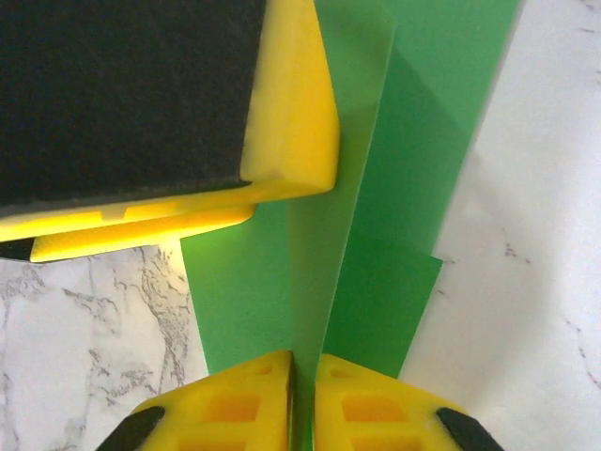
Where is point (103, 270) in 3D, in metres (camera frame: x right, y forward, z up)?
(-0.071, 0.133, -0.015)

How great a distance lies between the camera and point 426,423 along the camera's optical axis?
0.06 m

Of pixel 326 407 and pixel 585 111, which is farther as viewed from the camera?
pixel 585 111

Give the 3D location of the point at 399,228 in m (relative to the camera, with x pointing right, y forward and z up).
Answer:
(0.027, 0.099, 0.000)

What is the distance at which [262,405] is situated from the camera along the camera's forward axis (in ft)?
0.21

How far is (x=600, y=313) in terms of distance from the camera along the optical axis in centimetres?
8.0

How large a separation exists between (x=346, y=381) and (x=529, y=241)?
0.06 metres

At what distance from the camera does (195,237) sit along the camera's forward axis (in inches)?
4.81

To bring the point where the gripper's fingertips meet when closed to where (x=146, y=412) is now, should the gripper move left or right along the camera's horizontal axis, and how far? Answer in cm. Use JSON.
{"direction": "left", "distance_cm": 2.7}

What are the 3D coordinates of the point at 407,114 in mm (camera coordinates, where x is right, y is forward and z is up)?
(31, 106, 33)

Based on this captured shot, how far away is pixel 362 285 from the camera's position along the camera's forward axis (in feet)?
0.32

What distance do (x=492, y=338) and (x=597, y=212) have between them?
0.04m

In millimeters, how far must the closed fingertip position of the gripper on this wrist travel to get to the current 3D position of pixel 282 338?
15

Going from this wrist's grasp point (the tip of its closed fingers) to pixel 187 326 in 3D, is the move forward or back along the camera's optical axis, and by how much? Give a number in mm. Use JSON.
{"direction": "forward", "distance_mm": 21}

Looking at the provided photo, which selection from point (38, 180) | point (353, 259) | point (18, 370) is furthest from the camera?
point (18, 370)

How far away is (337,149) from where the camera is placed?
7.6 cm

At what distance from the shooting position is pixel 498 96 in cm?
10.2

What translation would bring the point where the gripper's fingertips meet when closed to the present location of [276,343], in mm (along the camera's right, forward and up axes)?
(-7, 13, 3)

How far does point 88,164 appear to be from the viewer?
0.116 feet

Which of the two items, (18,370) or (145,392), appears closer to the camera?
(145,392)

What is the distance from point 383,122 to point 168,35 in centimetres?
7.9

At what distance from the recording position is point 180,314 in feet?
0.38

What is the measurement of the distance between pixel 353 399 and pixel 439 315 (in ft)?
0.11

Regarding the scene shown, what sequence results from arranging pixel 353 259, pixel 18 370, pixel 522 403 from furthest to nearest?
pixel 18 370 → pixel 353 259 → pixel 522 403

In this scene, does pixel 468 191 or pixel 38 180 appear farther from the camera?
pixel 468 191

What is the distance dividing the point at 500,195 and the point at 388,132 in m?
0.04
